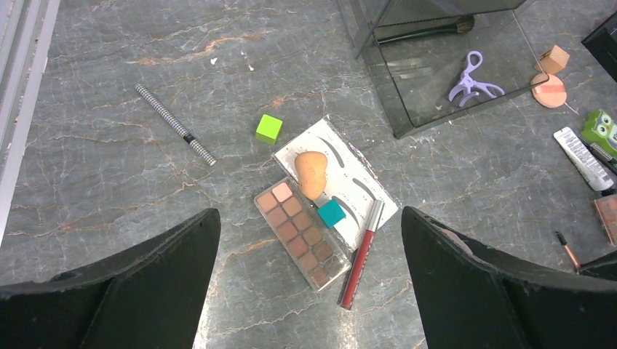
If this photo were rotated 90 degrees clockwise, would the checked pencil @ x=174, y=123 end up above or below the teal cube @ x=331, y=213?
above
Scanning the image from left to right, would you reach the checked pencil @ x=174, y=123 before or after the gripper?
before
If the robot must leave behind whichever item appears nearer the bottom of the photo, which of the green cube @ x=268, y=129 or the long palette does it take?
the green cube
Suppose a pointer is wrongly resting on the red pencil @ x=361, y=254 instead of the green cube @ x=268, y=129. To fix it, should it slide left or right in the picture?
left
